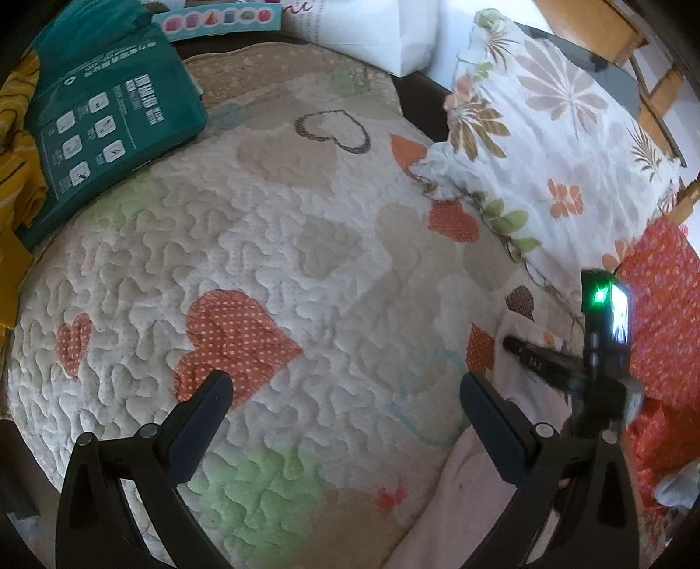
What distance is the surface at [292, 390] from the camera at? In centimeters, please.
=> 17.4 cm.
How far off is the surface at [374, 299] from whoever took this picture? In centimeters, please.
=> 23.6 cm.
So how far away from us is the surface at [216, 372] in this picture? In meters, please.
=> 0.098 m.
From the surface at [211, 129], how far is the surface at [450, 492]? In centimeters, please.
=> 44.7 cm.
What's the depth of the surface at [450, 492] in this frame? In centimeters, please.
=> 17.7 cm.
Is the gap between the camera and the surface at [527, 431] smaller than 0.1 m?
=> Yes.
